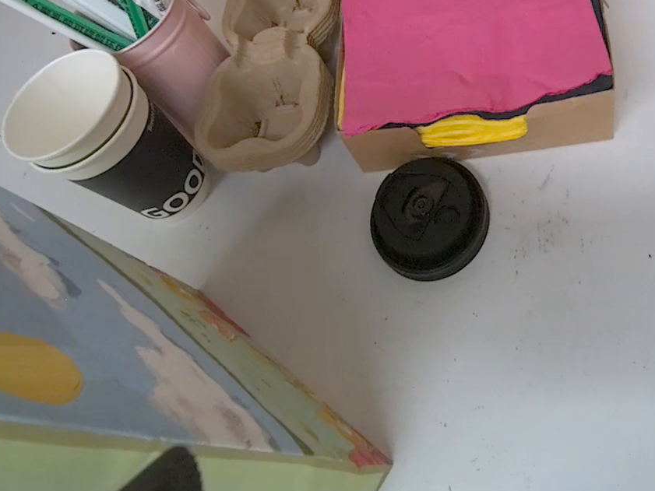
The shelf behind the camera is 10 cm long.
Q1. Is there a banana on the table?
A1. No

Q2. Is the pink straw holder at pixel (171, 48) farther from the camera than pixel (480, 447), or is it the other way around?
A2. The pink straw holder at pixel (171, 48).

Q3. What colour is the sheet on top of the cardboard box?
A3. Bright pink

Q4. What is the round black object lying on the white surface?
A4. A cup lid

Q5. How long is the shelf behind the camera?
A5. The shelf behind the camera is 10 cm long.

